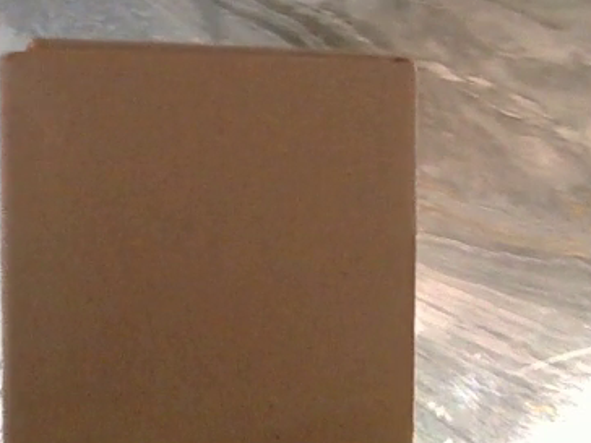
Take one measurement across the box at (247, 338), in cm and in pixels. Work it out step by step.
Actual span ≈ 4.2 cm
Edge pixels: (4, 338), (413, 338)
Span in the image = 413 − 4 = 409 px
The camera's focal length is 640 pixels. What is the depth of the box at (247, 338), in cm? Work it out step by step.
Distance = focal length × actual span / span in the image = 640 × 4.2 / 409 = 6.6 cm
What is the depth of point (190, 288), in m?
0.06
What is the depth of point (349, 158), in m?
0.06
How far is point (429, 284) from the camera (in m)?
0.19
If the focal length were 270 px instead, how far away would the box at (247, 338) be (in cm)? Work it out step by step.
Distance = focal length × actual span / span in the image = 270 × 4.2 / 409 = 2.8 cm
